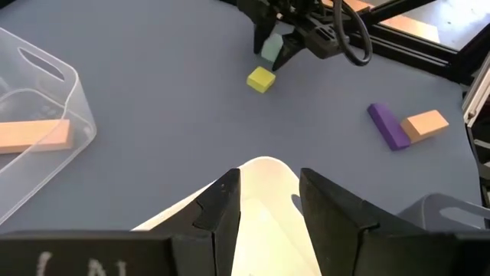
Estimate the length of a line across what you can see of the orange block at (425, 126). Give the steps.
Physical span ≈ 3.4 cm
Edge pixels: (420, 114), (430, 136)
Span in pixels = √((430 - 420)² + (136 - 114)²) = 24 px
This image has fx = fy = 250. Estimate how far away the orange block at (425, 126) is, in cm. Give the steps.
Depth = focal length × physical span / span in pixels = 250 × 3.4 / 24 = 35.4 cm
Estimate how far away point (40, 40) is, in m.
0.34
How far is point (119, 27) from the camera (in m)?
0.38
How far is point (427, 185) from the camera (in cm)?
32.2
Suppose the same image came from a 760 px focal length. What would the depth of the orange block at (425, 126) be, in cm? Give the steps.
Depth = focal length × physical span / span in pixels = 760 × 3.4 / 24 = 107.7 cm
